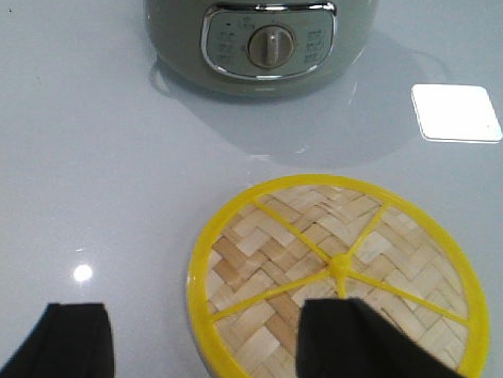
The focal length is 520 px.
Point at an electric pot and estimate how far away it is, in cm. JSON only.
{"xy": [245, 24], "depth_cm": 45.9}
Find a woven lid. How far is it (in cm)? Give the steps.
Position in the image: (299, 237)
Opposite edges: (199, 343), (458, 249)
Size in pixels = sqrt((458 - 199)^2 + (343 - 249)^2) = 276 px
Actual size ≈ 21.9 cm
Distance = focal length * actual size / size in pixels = 520 * 21.9 / 276 = 41.3 cm
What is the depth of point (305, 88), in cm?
53.0
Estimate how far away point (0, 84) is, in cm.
57.8
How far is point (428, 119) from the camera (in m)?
0.54
